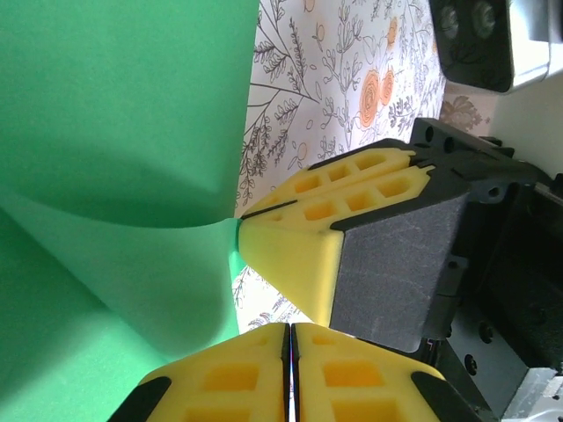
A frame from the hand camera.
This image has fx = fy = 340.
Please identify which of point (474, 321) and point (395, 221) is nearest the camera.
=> Point (395, 221) is the nearer one.
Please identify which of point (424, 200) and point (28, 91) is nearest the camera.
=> Point (28, 91) is the nearer one.
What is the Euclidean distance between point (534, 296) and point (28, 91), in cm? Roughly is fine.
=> Approximately 13 cm.
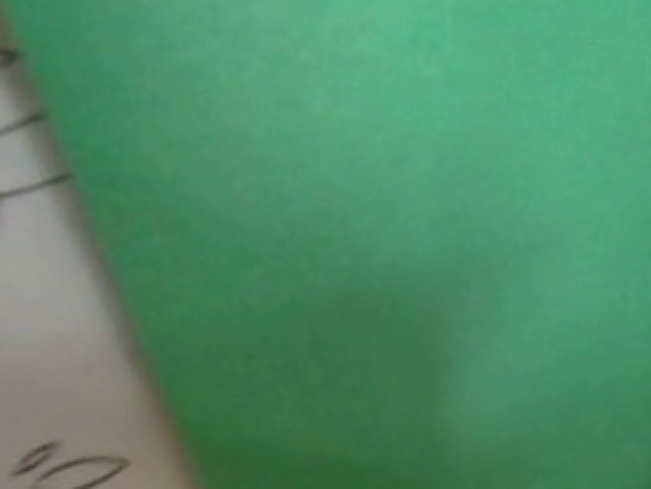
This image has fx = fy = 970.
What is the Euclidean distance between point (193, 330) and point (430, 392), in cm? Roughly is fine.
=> Approximately 2 cm.
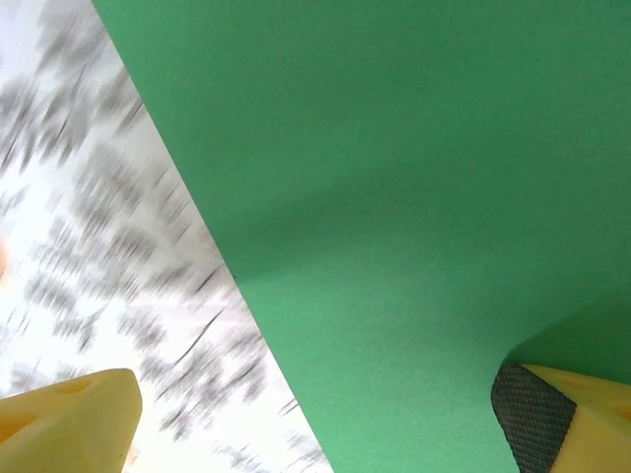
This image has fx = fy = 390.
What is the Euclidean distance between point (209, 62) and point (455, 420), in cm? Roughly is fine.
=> Approximately 11 cm.
